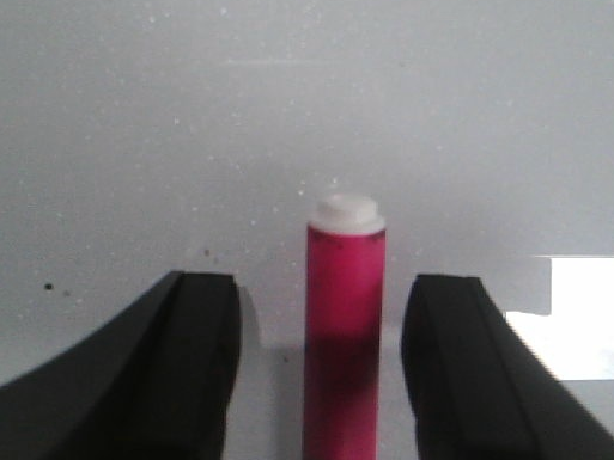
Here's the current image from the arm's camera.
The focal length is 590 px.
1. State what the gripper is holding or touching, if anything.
Nothing, as far as visible
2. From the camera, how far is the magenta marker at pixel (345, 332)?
Approx. 120mm.
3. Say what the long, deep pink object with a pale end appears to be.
It appears to be a marker.
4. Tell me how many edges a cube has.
A cube has 12 edges.
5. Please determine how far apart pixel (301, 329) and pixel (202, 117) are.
Approx. 51mm.
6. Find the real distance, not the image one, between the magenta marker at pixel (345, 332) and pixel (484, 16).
Approx. 70mm.
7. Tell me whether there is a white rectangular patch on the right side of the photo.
Yes, there is a white rectangular patch on the right side.
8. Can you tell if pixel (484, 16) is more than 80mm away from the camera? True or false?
True.
